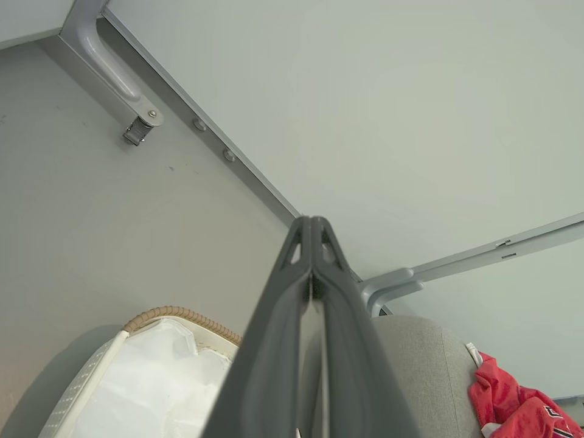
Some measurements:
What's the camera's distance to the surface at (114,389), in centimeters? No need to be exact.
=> 34
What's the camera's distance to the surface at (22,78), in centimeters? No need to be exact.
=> 50
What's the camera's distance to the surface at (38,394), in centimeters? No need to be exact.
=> 35
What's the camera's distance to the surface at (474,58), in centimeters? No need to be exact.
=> 51
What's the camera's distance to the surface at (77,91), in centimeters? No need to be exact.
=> 57
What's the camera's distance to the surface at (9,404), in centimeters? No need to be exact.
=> 33
